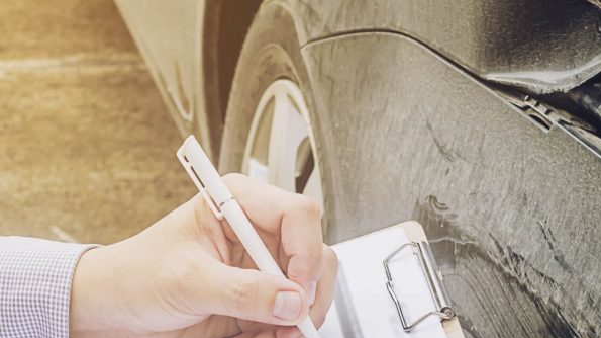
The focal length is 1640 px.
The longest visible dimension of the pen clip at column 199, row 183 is 47 mm.
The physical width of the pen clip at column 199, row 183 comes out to 6 mm.
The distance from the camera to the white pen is 958 mm.
